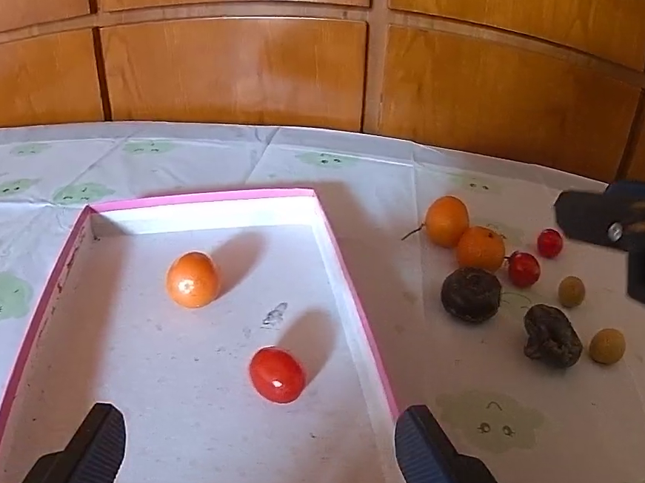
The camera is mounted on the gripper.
please estimate depth for the orange at (x=482, y=247) Answer: Around 30.8 cm.
gripper aperture needed for the small red tomato at (x=276, y=373)? Answer: Around 3.0 cm.
What's the range from the camera to the small red tomato at (x=276, y=373)? Answer: Around 22.0 cm.
